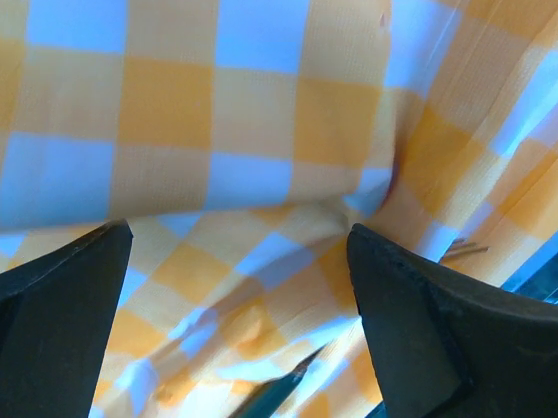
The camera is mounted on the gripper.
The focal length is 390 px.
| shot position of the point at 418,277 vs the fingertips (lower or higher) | lower |
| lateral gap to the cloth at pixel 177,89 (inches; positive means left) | +0.7 |
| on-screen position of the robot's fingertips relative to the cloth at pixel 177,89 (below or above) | below |
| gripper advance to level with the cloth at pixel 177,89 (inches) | 0.7 |
